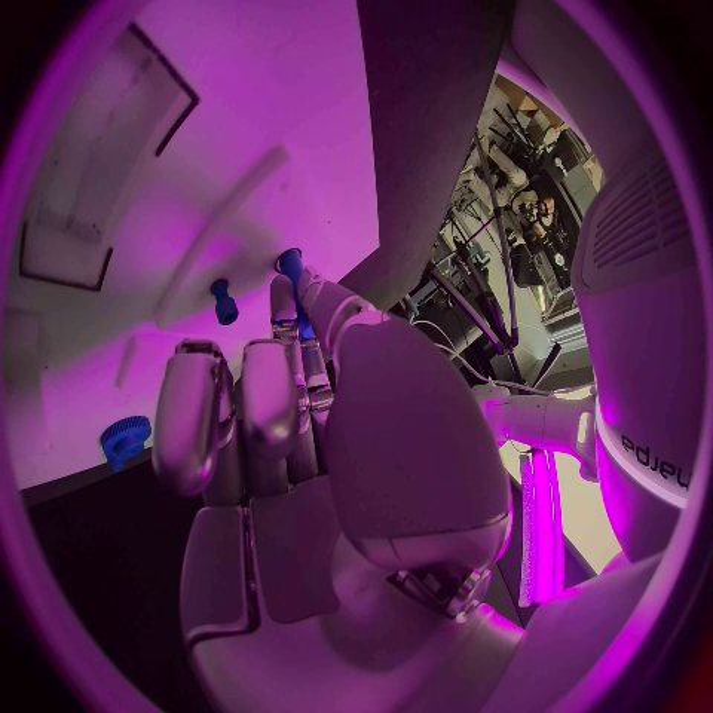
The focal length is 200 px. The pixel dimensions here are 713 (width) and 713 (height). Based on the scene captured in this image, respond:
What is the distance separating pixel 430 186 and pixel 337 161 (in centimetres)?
14.3

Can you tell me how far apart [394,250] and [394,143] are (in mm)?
169

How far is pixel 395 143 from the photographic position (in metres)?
0.110

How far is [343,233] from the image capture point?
0.536 ft

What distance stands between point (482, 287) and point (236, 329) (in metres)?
0.713

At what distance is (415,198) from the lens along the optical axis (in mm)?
188

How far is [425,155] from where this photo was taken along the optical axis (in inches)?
5.33

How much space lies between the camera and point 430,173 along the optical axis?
16.1cm

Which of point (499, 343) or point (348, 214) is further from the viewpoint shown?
point (499, 343)

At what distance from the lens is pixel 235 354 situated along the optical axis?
0.633ft

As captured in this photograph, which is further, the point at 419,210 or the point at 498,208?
the point at 498,208

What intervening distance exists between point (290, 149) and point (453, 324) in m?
1.537

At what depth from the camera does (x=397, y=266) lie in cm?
34.5

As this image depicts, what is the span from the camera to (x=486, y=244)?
2216 mm

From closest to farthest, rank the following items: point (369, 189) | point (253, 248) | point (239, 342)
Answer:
point (253, 248) → point (369, 189) → point (239, 342)

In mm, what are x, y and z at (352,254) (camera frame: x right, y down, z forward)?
(2, -88, 206)

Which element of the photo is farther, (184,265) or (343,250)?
(343,250)

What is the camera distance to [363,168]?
0.114m

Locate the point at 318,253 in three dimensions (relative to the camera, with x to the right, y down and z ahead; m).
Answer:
(-0.028, -0.070, 0.161)

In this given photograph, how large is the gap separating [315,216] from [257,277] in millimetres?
53

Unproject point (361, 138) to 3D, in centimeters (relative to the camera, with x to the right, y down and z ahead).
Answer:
(0.6, -10.4, 9.2)

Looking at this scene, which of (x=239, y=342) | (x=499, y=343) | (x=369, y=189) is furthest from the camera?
(x=499, y=343)

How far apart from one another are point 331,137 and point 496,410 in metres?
0.487
